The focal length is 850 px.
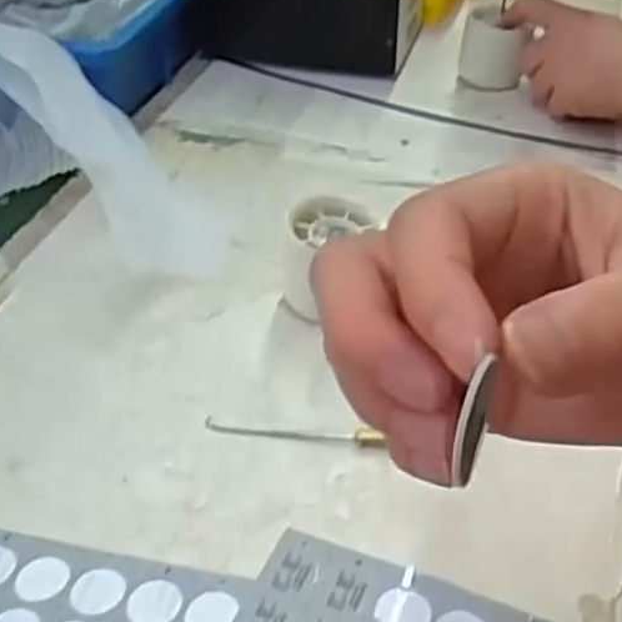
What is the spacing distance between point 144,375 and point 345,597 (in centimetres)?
16.7

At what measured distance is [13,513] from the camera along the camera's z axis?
392 mm

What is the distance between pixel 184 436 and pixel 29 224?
227mm

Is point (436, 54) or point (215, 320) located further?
point (436, 54)

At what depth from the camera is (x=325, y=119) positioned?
0.67 m

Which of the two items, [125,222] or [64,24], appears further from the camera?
[64,24]

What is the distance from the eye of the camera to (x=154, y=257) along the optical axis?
51.2cm

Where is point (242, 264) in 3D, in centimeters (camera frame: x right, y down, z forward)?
(-4.2, -2.9, 52.7)

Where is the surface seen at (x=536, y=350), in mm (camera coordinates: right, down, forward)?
(39, 7, 146)

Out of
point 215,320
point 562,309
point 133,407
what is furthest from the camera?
point 215,320

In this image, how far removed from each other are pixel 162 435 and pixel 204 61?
40.9 centimetres

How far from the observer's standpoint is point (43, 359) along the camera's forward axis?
46.9 cm

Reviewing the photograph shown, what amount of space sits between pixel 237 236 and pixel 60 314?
12.0cm

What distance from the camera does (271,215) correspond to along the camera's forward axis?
0.56 meters

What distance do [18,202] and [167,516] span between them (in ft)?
0.93

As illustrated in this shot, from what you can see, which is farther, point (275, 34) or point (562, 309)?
point (275, 34)

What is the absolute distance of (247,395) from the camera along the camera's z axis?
1.466 ft

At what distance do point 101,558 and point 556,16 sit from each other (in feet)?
1.68

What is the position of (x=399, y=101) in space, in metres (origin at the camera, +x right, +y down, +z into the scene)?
(0.071, -0.169, 0.679)

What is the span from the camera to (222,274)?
520 mm

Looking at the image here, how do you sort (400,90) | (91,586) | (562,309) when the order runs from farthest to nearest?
(400,90) → (91,586) → (562,309)

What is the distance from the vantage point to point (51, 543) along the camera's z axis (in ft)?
1.25

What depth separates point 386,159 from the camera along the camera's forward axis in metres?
0.62
